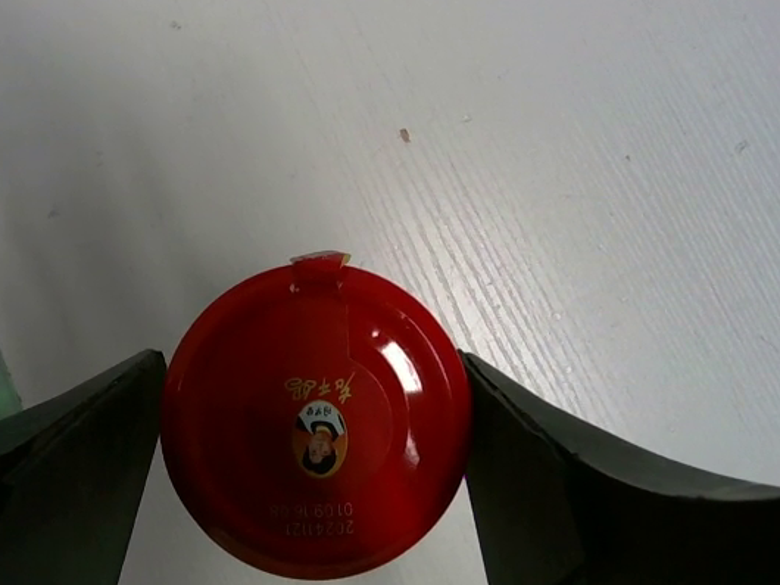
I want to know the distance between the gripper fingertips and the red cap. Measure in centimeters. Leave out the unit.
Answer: 3.3
